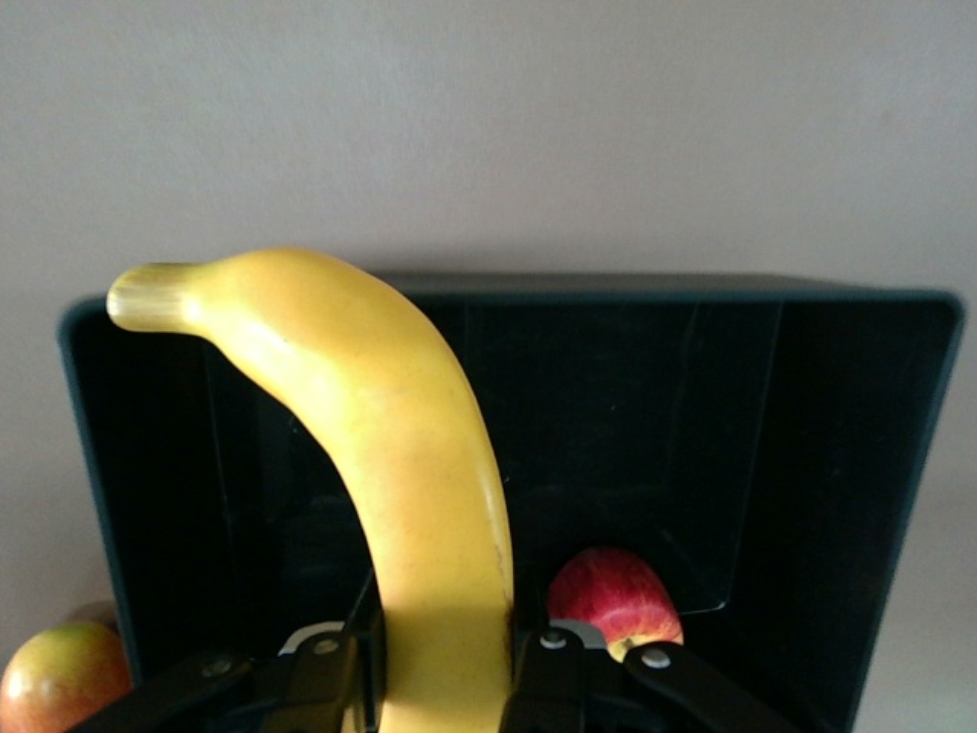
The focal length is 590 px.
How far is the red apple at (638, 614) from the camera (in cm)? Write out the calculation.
Physical size ~ 7.2 cm
Edge pixels: (563, 567), (681, 642)
Size in the image = sqrt((681 - 563)**2 + (642 - 567)**2) = 140 px
Distance from the camera = focal length * physical size / size in the image = 590 * 7.2 / 140 = 30.3 cm
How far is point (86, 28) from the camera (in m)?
0.233
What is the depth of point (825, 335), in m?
0.295
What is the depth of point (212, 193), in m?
0.259
